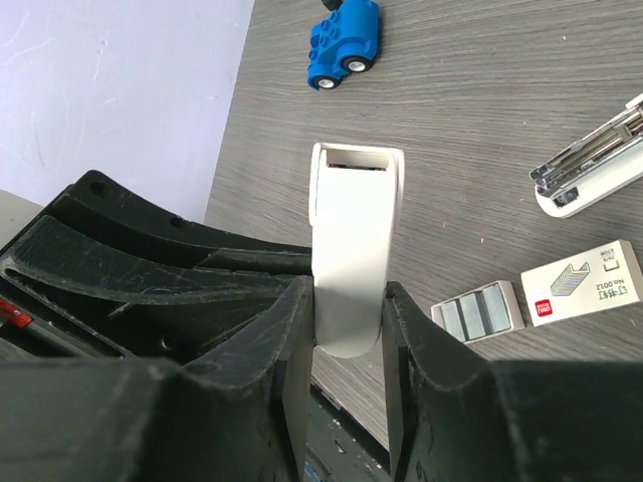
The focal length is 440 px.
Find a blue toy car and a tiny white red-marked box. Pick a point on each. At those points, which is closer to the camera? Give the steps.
Blue toy car: at (345, 35), depth ≈ 37.4 cm
Tiny white red-marked box: at (588, 283), depth ≈ 21.4 cm
Depths: 21.4 < 37.4
Closer: tiny white red-marked box
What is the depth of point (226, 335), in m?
0.17
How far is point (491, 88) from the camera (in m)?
0.29
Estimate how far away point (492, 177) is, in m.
0.28
